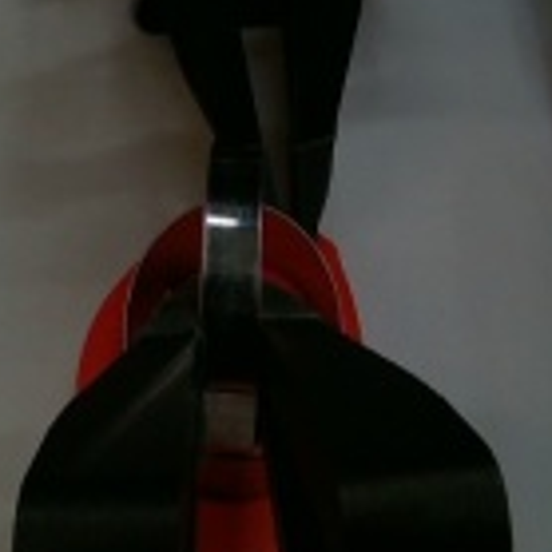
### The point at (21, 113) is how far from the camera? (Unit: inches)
9.3 inches, roughly.

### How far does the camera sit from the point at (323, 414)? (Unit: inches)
It's roughly 3.4 inches from the lens.

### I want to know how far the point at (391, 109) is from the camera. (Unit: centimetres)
It's roughly 23.4 centimetres from the lens.

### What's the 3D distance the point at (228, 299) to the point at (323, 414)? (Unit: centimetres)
About 3.8 centimetres apart.

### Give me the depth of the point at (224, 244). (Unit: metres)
The depth is 0.119 metres.

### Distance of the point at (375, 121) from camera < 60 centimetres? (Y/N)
Y

